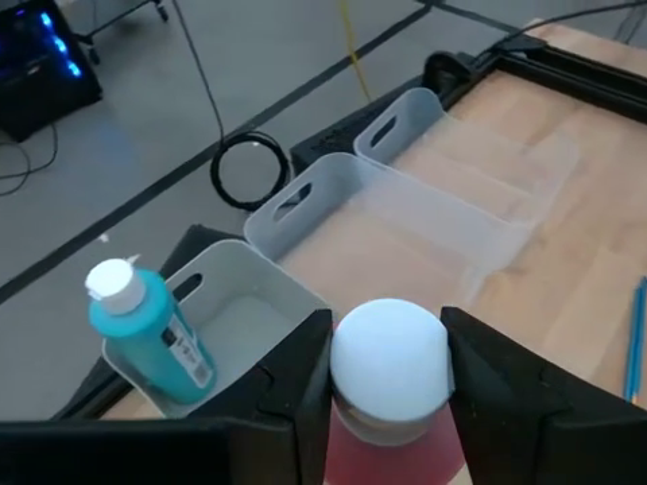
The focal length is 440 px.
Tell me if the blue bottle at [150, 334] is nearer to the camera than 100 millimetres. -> no
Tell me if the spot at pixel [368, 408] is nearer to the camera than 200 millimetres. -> yes
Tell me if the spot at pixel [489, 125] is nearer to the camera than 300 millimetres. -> no
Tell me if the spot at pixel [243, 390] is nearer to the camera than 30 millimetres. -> no
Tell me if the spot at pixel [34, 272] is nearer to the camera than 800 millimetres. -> no
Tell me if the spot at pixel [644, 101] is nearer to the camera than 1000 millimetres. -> yes
